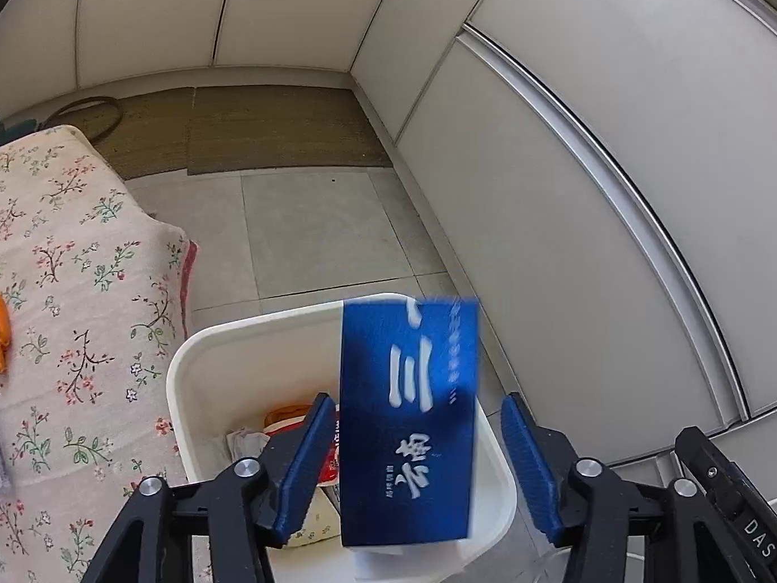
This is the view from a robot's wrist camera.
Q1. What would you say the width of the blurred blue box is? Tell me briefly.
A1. About 40 millimeters across.

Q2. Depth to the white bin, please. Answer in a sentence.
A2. It's 201 millimeters away.

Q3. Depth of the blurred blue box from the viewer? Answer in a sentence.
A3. Its depth is about 97 millimeters.

